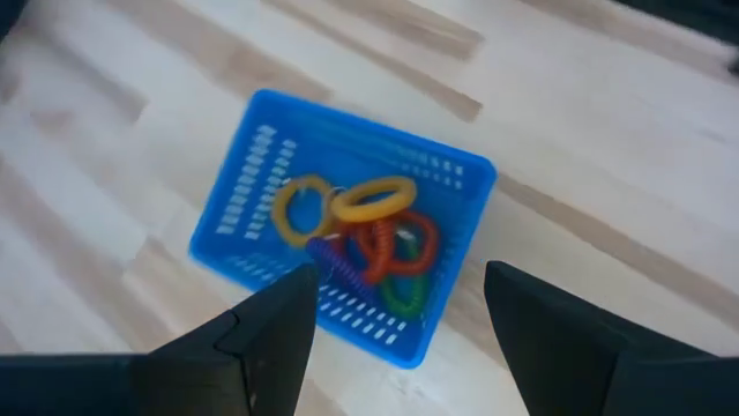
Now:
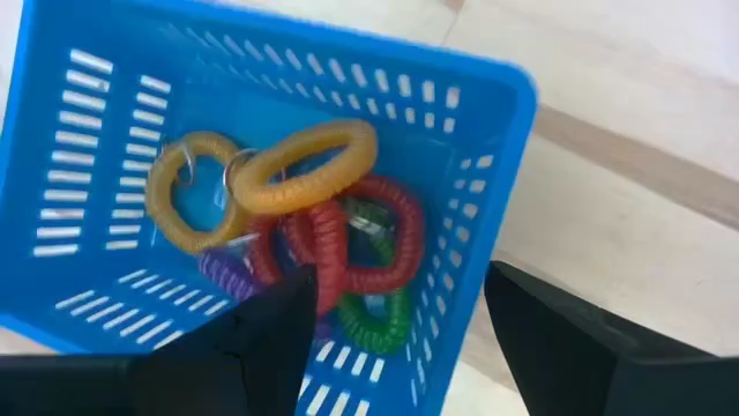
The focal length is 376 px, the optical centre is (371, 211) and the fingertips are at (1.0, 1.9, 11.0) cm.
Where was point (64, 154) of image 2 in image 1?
[242, 178]
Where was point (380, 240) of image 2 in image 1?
[413, 248]
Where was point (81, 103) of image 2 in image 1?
[257, 152]
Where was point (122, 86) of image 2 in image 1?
[276, 143]
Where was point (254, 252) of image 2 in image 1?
[334, 244]
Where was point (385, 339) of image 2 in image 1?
[409, 308]
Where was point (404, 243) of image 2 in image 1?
[426, 247]
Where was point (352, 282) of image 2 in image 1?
[392, 267]
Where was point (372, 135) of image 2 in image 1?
[414, 186]
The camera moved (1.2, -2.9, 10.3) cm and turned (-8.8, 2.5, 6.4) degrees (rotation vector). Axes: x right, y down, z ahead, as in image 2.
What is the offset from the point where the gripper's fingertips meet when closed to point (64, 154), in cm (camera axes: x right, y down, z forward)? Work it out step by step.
In image 1: (242, 178)
Lens distortion: small
Corrected for the turn = (242, 178) rotated by (8.8, -2.5, -6.4) degrees = (214, 134)
Disparity in x = 214 - 64 = 150 px
Pixels from centre = 214 - 371 = -157 px
Depth = (focal length · move right - pixels from centre · move ahead) / disparity = (376 · 1.2 - (-157) · 10.3) / 150 = (451.2 - (-1617.1)) / 150 = 2068.3 / 150 = 13.8 cm
Right of the camera ≈ -11.5 cm
Down from the camera ≈ -2.1 cm
Offset = (right, down, depth) - fingertips = (-11.5, -2.1, 13.8) - (1.0, 1.9, 11.0) = (-12.5, -4.0, 2.8) cm
Would the fingertips close on that exact spot? no
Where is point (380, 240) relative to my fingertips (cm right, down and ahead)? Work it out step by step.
In image 1: (413, 248)
Lens distortion: small
Corrected for the turn = (413, 248) rotated by (8.8, -2.5, -6.4) degrees = (397, 186)
Disparity in y = 186 - 240 = -54 px
Pixels from centre = 186 - 211 = -25 px
Depth = (focal length · move down - pixels from centre · move ahead) / disparity = (376 · (-2.9) - (-25) · 10.3) / (-54) = (-1090.4 - (-257.5)) / (-54) = -832.9 / (-54) = 15.4 cm
Right of the camera = (x - centre x) · depth / focal length = (380 - 371) · 15.4 / 376 = 0.4 cm
Down from the camera = (y - centre y) · depth / focal length = (240 - 211) · 15.4 / 376 = 1.2 cm
Offset = (right, down, depth) - fingertips = (0.4, 1.2, 15.4) - (1.0, 1.9, 11.0) = (-0.6, -0.7, 4.4) cm
Would the fingertips close on that exact spot? no
